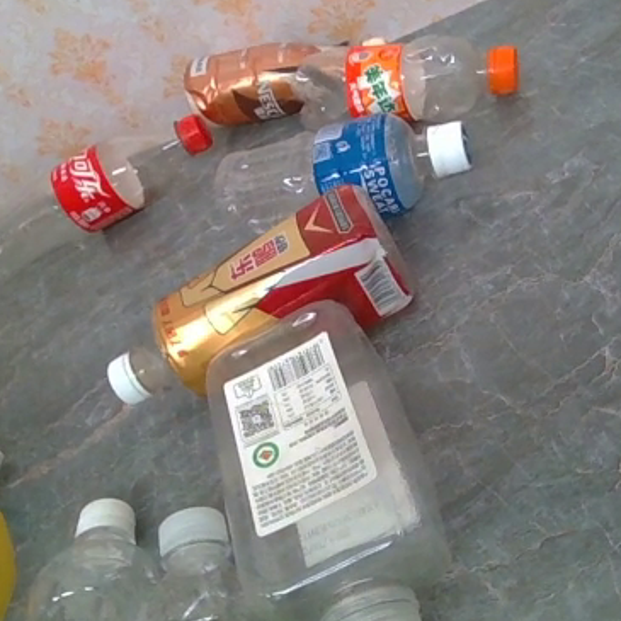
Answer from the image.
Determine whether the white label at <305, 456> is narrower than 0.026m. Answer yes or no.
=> no
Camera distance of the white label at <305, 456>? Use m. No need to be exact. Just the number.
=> 0.30
